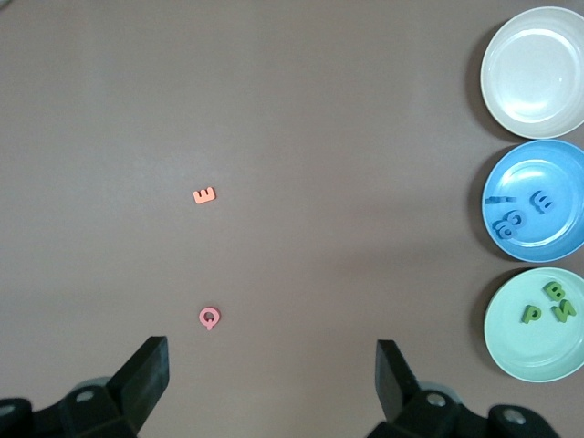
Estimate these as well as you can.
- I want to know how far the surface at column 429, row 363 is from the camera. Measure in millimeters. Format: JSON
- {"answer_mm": 613}
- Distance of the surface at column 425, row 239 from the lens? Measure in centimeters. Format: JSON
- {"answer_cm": 59.1}
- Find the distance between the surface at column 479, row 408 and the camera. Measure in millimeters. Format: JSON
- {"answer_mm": 622}
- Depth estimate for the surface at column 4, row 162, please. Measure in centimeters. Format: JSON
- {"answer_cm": 56.7}
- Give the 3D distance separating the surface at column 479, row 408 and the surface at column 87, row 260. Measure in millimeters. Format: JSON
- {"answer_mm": 726}
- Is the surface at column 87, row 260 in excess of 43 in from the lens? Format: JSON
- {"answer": false}
